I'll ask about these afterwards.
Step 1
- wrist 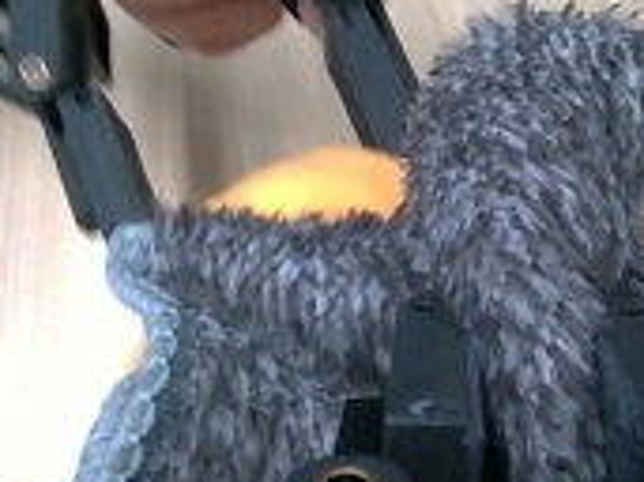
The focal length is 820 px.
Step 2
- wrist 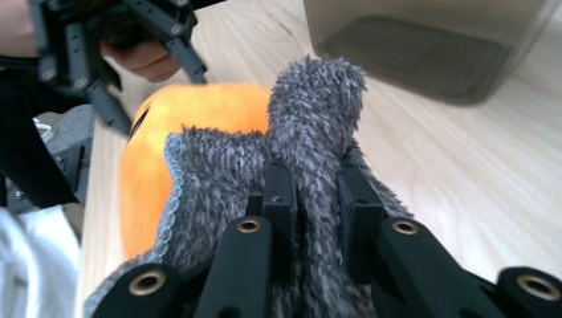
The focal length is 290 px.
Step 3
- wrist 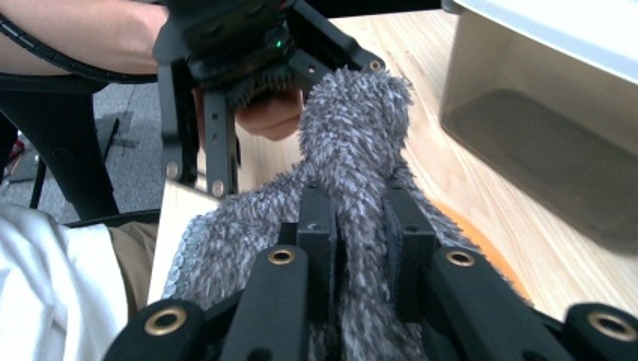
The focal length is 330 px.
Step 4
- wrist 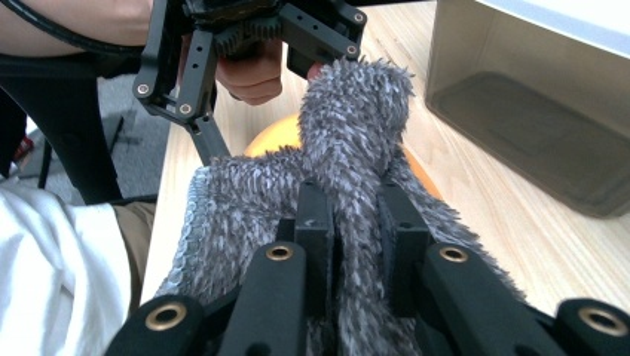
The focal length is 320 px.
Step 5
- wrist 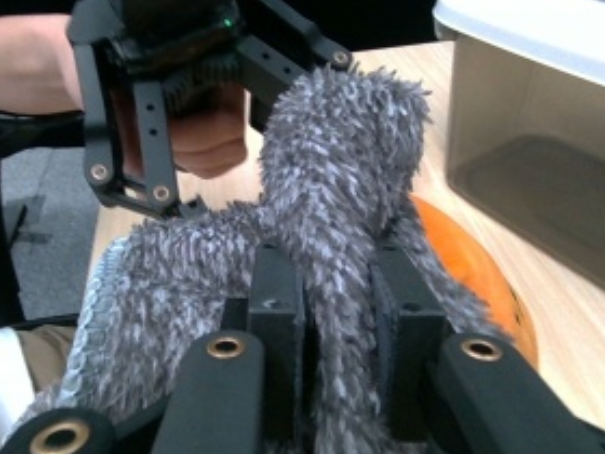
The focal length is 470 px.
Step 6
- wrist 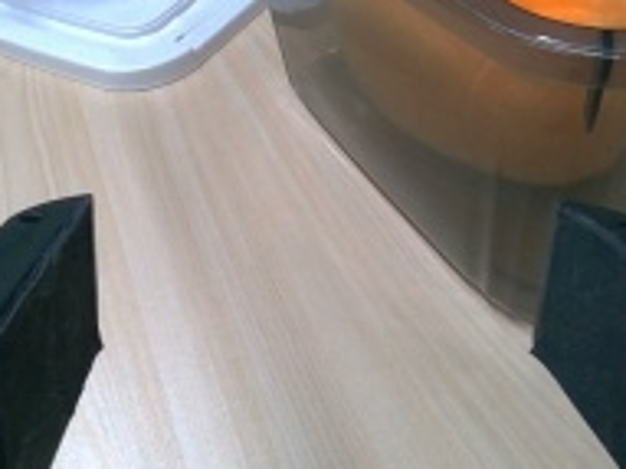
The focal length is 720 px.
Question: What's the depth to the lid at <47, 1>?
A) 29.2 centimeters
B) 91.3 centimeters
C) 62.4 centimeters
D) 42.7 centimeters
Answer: D

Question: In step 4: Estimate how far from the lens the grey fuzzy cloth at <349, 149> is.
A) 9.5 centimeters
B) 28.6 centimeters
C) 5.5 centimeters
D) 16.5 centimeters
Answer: A

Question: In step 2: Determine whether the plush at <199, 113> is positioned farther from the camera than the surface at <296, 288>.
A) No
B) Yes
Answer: B

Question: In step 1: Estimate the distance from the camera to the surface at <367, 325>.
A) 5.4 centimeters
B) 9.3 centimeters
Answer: B

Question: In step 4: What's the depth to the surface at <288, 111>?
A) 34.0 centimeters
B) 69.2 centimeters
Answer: A

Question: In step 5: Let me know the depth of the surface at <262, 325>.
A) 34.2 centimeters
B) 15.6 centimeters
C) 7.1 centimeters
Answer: C

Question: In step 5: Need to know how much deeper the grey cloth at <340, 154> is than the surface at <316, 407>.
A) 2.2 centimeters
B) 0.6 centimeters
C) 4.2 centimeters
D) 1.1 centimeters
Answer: A

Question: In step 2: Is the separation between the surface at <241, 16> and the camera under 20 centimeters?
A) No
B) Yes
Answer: A

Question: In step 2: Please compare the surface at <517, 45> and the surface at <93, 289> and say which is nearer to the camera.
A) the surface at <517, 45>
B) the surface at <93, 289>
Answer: B

